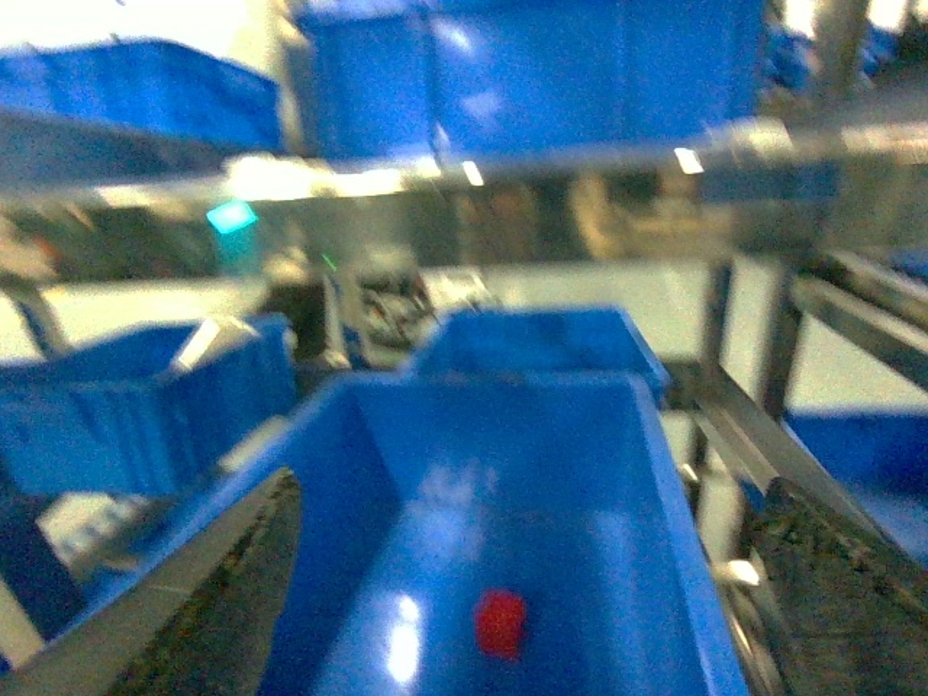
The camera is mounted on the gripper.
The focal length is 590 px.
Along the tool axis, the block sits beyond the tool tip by 23.5 centimetres.
